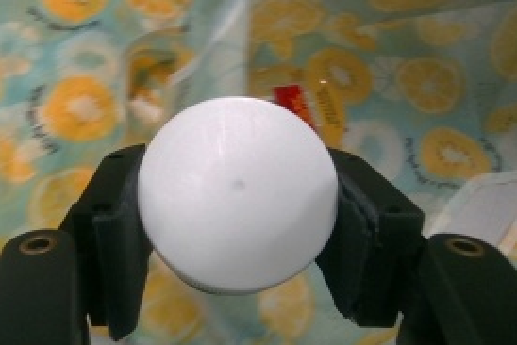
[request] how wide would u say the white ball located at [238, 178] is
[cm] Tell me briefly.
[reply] Something like 4.5 cm.
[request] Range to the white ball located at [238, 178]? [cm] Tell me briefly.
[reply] 9.2 cm from the camera.
